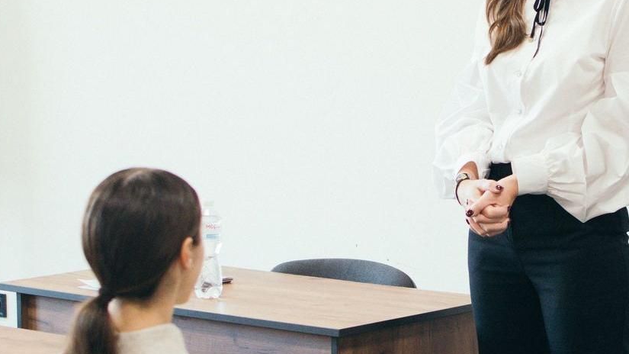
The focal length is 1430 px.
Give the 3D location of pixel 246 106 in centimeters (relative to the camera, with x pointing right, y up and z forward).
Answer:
(-24, 25, 505)

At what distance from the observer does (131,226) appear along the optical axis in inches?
76.3

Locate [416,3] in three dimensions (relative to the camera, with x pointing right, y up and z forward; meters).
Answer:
(0.33, 0.55, 4.56)

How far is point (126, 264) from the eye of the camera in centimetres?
193

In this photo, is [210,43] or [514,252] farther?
[210,43]

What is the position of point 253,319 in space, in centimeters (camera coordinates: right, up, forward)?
(-14, -33, 338)

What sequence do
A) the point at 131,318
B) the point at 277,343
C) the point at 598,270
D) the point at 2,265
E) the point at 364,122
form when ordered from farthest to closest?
1. the point at 2,265
2. the point at 364,122
3. the point at 277,343
4. the point at 598,270
5. the point at 131,318

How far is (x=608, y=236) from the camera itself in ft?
9.29

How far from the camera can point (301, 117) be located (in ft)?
16.1

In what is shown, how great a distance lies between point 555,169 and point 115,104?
2.93m

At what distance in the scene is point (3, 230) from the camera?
5.84m

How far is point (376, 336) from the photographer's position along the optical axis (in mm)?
3309

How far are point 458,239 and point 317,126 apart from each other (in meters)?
0.68

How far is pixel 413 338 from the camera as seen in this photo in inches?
134

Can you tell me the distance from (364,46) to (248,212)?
2.50 ft

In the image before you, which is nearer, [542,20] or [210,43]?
[542,20]

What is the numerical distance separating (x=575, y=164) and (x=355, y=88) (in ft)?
6.63

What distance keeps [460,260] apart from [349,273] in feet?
1.76

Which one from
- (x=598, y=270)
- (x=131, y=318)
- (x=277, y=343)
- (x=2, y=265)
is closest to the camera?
(x=131, y=318)

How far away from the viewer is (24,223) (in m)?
5.76

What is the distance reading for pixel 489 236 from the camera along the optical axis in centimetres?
288

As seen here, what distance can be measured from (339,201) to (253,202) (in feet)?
1.21

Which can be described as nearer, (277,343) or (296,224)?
(277,343)
